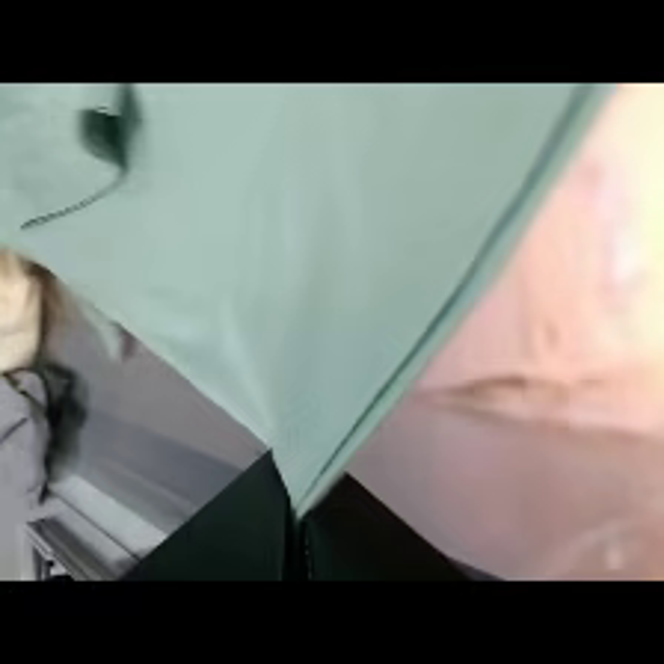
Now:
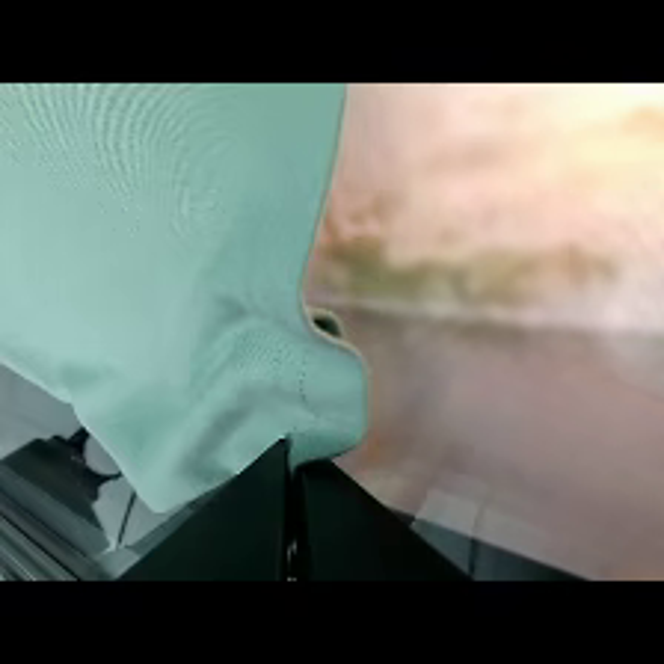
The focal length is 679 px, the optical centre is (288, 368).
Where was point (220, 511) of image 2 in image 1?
on the gripper
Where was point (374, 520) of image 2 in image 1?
on the gripper
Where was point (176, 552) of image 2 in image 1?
on the gripper
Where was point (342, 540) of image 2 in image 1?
on the gripper
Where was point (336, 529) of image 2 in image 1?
on the gripper
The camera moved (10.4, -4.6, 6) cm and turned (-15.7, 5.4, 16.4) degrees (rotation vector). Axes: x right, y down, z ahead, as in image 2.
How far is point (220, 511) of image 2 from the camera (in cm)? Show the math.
In image 1: it moves with the camera, so can't triangulate
Depth by eye ~ 14.6 cm
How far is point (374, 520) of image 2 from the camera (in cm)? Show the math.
In image 1: it moves with the camera, so can't triangulate
Depth by eye ~ 14.6 cm
